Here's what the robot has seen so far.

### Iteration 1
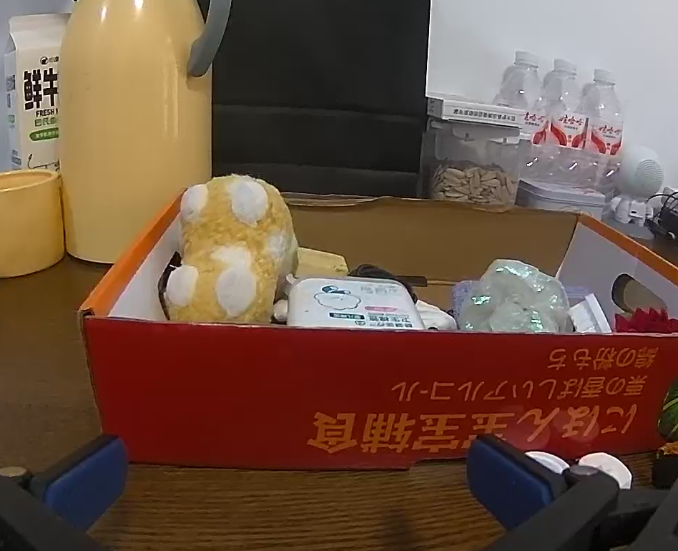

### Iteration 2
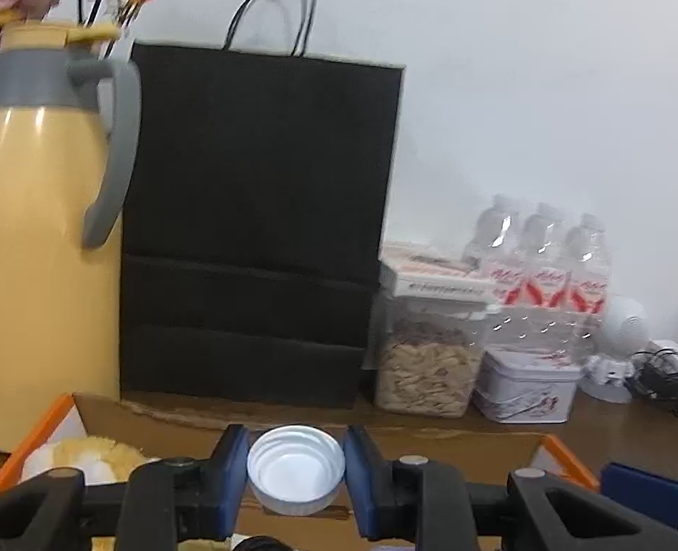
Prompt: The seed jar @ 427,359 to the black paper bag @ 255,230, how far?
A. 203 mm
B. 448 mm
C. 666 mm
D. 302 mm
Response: A

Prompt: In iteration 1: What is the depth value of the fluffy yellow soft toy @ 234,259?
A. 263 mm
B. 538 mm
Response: A

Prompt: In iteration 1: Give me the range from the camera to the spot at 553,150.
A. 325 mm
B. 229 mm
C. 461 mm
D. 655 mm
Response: D

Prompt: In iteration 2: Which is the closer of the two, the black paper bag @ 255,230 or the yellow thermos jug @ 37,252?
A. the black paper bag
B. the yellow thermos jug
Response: B

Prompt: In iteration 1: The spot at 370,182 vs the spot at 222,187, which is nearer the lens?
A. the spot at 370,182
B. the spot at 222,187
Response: B

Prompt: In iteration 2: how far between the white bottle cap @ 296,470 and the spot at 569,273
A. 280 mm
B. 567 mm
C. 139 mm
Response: B

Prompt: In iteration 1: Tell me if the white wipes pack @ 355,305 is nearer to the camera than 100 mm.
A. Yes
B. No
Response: B

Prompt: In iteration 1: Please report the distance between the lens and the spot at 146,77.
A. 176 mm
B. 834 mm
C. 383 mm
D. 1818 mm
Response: C

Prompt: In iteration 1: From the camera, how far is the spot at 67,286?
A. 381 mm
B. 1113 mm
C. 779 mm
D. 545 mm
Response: A

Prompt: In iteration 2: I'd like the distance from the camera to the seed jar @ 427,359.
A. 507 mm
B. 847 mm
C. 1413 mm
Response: A

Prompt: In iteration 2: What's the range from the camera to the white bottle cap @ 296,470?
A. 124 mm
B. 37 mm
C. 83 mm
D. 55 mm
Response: A

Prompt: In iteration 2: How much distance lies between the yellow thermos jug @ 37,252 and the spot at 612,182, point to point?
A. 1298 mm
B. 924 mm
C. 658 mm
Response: C

